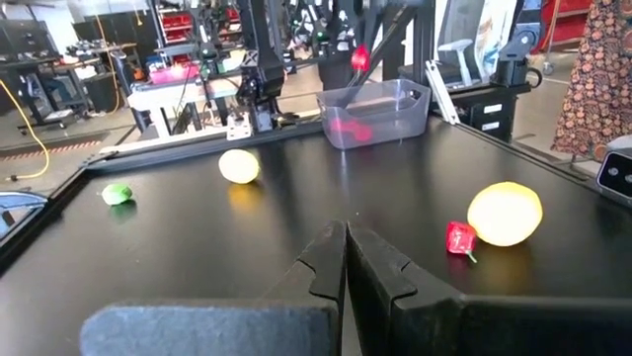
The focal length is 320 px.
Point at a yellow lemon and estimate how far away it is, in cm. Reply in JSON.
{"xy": [506, 213], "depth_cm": 29.5}
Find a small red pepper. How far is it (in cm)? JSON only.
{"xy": [461, 232], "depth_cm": 30.4}
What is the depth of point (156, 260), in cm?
36.3
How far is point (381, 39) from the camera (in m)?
0.650
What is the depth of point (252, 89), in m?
0.640
